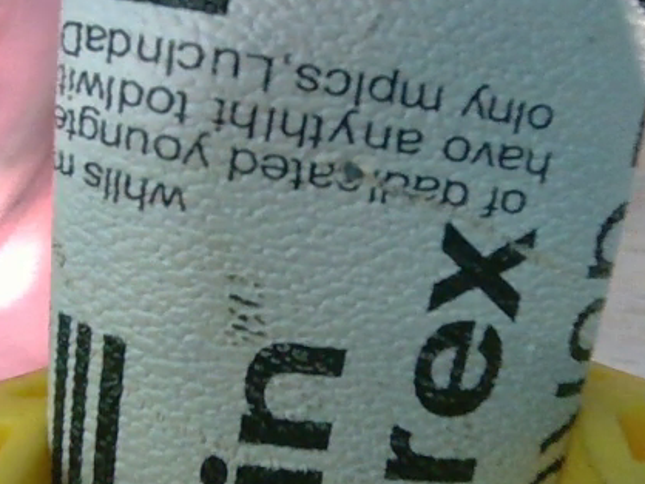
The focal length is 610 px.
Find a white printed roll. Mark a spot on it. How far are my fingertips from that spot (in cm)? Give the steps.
Where the fingertips would meet: at (296, 385), depth ≈ 9.3 cm
White printed roll: at (366, 10), depth ≈ 5.2 cm
Ahead = object depth - fingertip depth = 5.2 - 9.3 = -4.1 cm
Right of the fingertips ≈ 0.5 cm
Down from the fingertips ≈ -4.8 cm
Total distance = √(ahead² + right² + down²) = √((-4.1)² + 0.5² + (-4.8)²) = 6.3 cm
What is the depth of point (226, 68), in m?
0.053
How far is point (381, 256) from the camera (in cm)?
5.5
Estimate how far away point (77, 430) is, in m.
0.062
